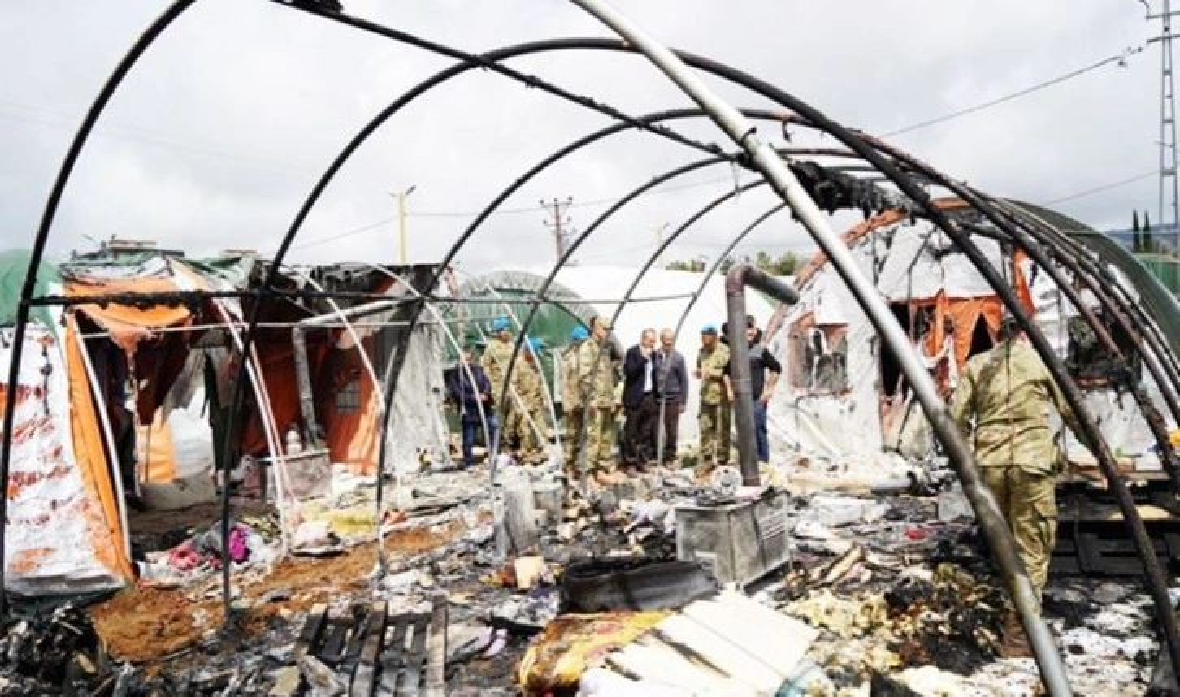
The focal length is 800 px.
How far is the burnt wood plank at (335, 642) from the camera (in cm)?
616.0
